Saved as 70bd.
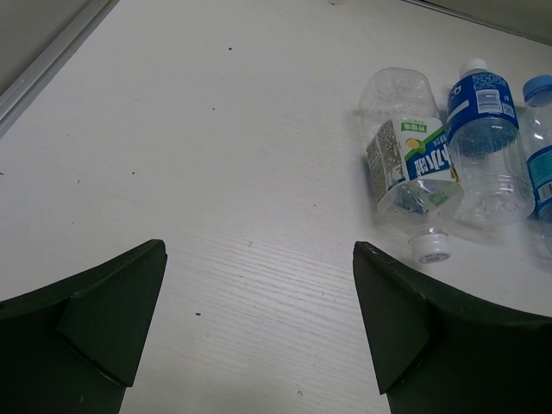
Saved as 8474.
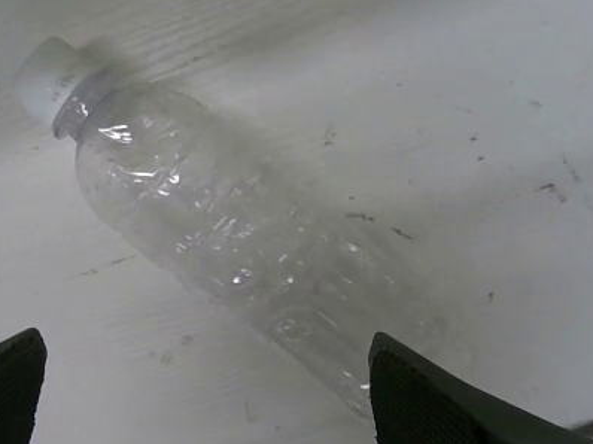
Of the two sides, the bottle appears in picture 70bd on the right.
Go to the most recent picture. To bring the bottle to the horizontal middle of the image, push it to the right.
